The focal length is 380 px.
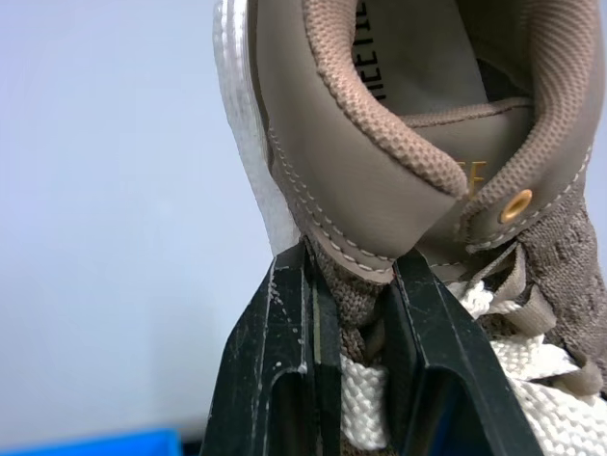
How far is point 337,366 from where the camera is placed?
0.203 ft

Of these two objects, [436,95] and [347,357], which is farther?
[436,95]

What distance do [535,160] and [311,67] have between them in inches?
1.64

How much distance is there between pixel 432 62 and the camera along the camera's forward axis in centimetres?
10.0

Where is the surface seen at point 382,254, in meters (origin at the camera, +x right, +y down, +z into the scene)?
(0.014, 0.005, 0.067)

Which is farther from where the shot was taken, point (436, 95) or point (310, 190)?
point (436, 95)

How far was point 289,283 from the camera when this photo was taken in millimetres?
68

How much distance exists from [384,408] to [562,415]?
3.6cm

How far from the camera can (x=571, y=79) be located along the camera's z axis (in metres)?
0.07

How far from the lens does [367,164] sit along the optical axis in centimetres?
6.0

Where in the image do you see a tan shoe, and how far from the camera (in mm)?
(401, 122), 60 mm

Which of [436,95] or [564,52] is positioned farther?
[436,95]

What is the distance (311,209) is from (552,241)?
0.05 meters

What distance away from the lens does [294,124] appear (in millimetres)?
66

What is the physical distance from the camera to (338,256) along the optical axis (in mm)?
68

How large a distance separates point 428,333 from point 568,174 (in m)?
0.04

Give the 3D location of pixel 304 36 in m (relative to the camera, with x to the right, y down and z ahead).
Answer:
(0.000, -0.032, 0.063)

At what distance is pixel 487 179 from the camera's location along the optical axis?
0.07m
